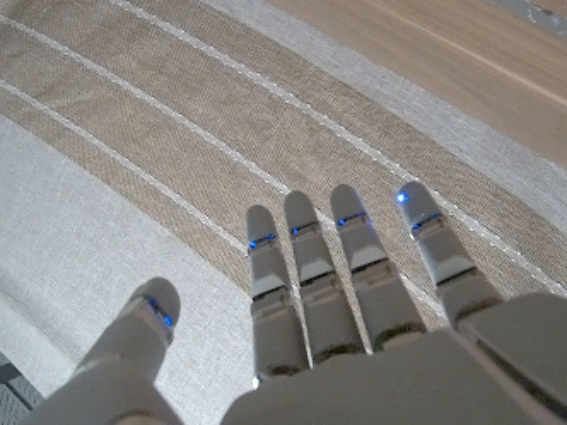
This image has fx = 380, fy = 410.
the depth at point (52, 183), in millimetres? Answer in a sentence.
=> In camera coordinates, point (52, 183) has a depth of 718 mm.
please estimate depth for point (122, 132)
(Unit: millimetres) Answer in a sentence.
=> From the viewpoint of this photo, point (122, 132) is 668 mm away.
Where along the depth axis is point (50, 108), counting from the camera, in millimetres? Answer in a sentence.
=> Point (50, 108) is at a depth of 718 mm.
